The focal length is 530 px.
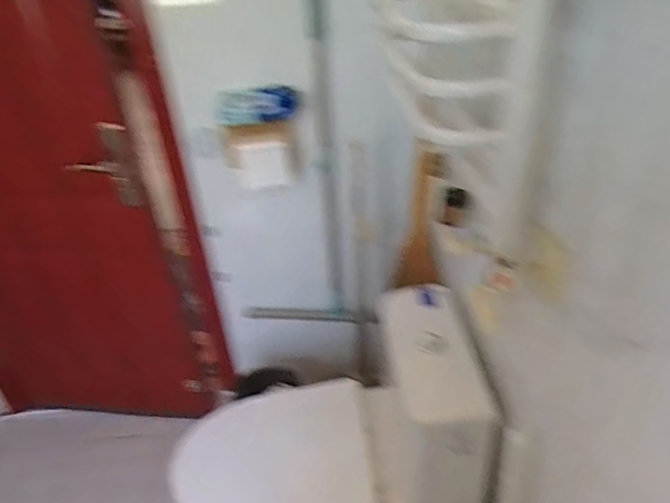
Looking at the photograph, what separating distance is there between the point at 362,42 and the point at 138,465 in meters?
1.539

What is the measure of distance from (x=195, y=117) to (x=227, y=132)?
0.091 m

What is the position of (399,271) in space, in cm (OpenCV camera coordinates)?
(18.2, 5.6, 150.2)

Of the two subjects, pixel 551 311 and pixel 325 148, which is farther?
pixel 325 148

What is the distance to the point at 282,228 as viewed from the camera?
160.1cm

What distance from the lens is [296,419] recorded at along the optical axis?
136.6 centimetres

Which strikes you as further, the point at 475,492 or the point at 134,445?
the point at 134,445

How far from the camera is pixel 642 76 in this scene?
57.9cm

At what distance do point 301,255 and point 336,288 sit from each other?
0.153 m

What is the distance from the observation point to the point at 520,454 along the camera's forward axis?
922 mm

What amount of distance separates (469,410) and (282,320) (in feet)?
2.690

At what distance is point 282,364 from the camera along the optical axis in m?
1.770

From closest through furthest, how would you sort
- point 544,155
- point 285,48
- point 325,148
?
point 544,155, point 285,48, point 325,148

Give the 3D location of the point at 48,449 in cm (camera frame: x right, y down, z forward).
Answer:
(-95.9, 66.4, 177.7)

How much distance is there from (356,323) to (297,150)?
568 millimetres

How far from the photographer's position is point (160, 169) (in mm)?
1526

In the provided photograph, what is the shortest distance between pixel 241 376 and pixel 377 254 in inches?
27.56

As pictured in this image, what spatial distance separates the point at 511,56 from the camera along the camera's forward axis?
2.050 feet

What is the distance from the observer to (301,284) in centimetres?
168.2

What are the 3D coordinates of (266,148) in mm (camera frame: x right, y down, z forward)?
(-186, -279, 1445)

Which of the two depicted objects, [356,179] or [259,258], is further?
[259,258]

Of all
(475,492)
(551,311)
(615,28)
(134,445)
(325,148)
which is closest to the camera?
(615,28)

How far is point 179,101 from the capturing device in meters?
1.340
